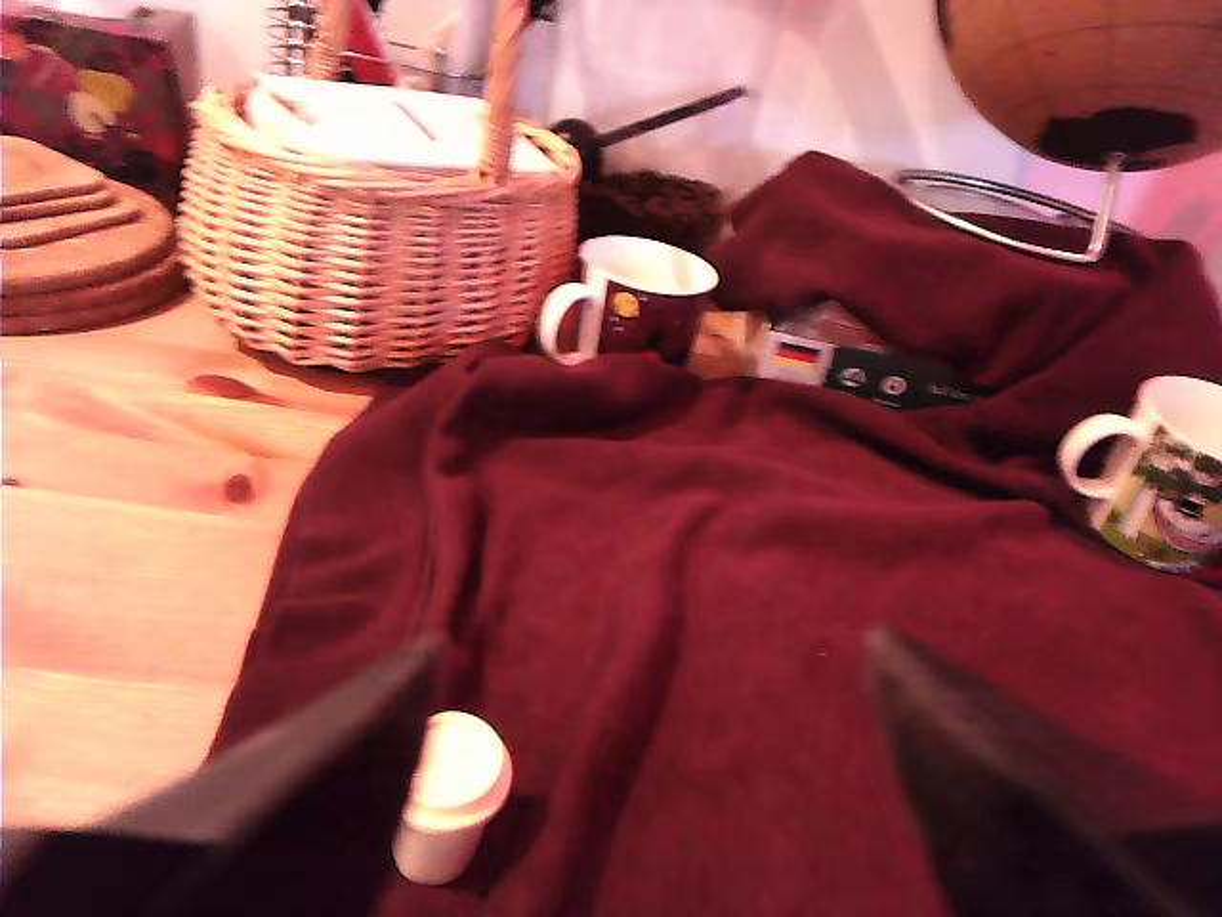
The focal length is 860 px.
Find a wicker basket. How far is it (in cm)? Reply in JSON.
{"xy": [350, 266], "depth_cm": 43.8}
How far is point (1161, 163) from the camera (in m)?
0.518
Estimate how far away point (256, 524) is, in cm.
37.5
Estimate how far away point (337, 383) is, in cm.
48.0
